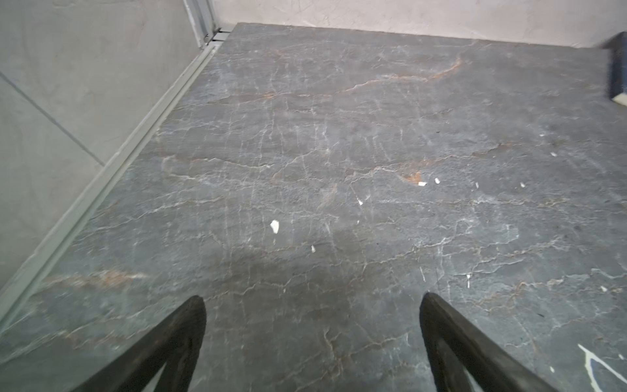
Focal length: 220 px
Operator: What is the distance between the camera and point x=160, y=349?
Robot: Close to 2.6 in.
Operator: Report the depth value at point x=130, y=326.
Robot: Its depth is about 5.3 in.
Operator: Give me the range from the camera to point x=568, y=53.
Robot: I'd say 12.0 in.
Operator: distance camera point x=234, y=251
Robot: Depth: 6.3 in.
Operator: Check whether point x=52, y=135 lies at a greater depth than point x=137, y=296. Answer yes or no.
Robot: yes
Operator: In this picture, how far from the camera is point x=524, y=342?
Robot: Approximately 5.1 in.
